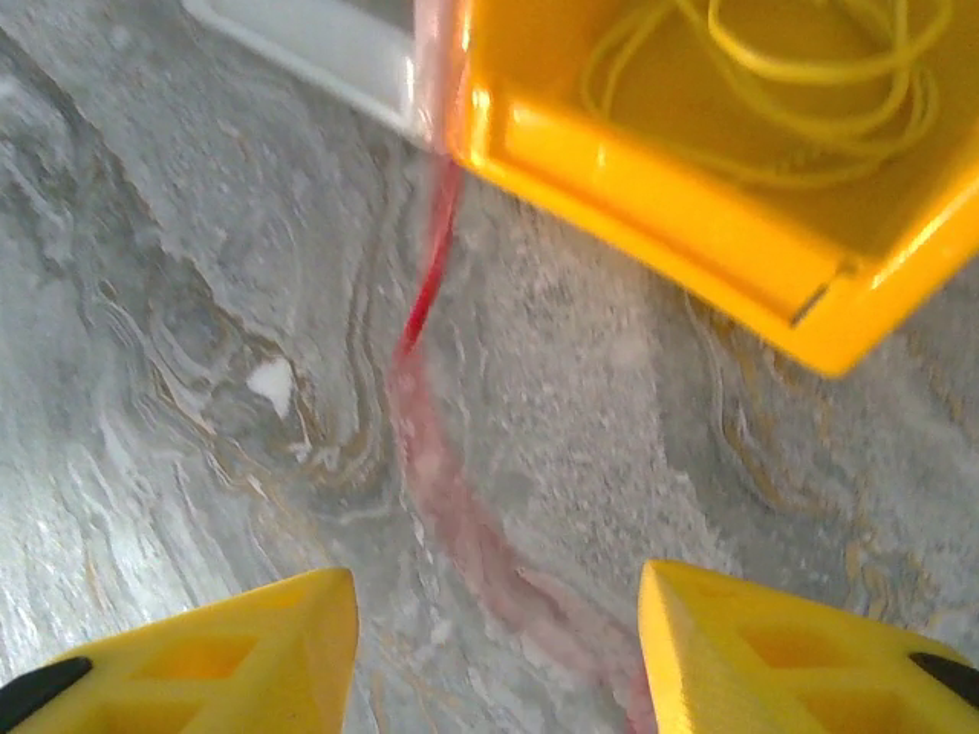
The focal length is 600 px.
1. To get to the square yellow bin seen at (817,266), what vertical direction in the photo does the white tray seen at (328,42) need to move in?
down
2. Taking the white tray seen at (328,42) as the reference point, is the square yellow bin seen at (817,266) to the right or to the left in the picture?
right
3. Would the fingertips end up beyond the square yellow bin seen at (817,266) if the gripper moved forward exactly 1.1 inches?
nope
